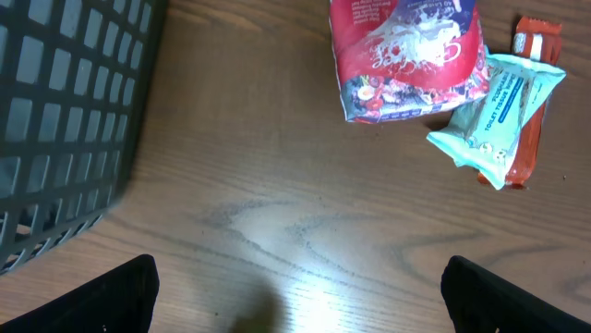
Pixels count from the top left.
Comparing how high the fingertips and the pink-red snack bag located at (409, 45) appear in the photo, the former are lower.
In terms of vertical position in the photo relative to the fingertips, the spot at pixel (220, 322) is further down.
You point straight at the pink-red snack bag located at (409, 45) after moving 9.8 cm to the right and 5.2 cm up.
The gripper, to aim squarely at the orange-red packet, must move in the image up.
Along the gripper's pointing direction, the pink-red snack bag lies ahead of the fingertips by 21.1 cm.
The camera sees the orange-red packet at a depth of 29.8 cm.
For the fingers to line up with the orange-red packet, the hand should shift 24.0 cm to the right.
